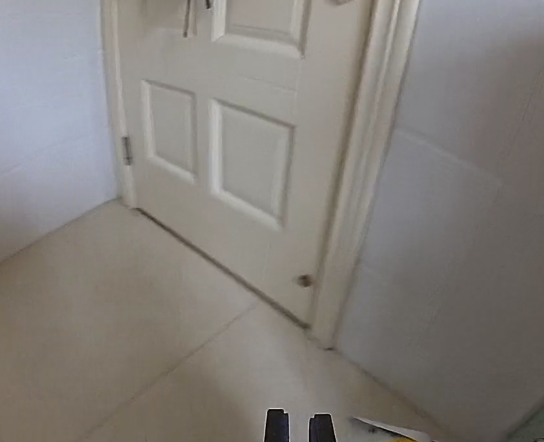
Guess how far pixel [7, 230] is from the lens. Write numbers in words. One hundred nine centimetres
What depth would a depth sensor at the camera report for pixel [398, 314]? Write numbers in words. Seventy-four centimetres
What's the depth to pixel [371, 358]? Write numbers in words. Eighty-four centimetres
